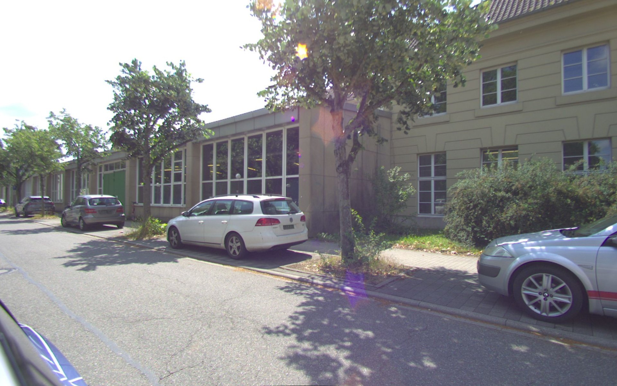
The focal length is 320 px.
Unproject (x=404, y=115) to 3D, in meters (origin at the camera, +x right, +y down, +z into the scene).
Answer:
(1.95, -1.43, 6.20)

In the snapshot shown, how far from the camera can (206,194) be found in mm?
16492

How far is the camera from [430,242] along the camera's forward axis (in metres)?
9.06

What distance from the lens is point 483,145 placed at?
41.9 ft

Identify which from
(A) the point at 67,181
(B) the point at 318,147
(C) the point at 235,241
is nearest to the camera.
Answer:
(C) the point at 235,241

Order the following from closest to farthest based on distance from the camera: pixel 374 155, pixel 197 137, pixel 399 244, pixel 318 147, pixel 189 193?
pixel 399 244 < pixel 318 147 < pixel 197 137 < pixel 374 155 < pixel 189 193

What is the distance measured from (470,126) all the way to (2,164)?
116ft

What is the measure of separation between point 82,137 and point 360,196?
1583cm

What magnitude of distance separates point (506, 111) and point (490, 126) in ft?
2.36

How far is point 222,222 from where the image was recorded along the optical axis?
7.68 metres

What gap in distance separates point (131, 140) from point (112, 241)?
4.25 meters

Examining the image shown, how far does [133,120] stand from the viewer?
12922 mm

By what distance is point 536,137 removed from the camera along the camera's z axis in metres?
11.7

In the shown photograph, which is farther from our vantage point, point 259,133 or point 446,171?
point 446,171

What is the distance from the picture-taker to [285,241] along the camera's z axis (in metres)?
7.15

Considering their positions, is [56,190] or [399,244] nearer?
[399,244]

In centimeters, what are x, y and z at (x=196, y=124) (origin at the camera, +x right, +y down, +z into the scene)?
(-420, -255, 1251)

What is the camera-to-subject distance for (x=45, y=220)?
23.2 metres

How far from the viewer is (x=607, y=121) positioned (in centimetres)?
1044

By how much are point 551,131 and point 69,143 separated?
73.0 ft

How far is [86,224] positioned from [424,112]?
49.1 feet

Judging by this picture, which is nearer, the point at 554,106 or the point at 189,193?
the point at 554,106

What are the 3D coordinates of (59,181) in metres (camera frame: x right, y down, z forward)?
(-25.65, -1.06, 33.66)
